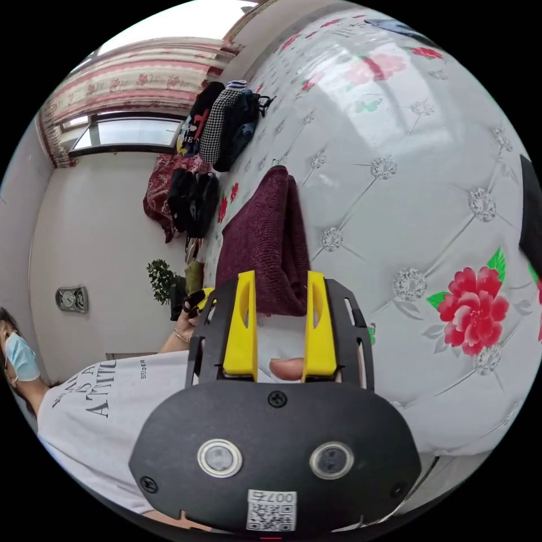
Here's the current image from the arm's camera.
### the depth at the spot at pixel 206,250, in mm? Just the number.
1258

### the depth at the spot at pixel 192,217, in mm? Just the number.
1070

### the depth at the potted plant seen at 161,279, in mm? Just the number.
1562

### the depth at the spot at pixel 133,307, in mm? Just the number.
1690

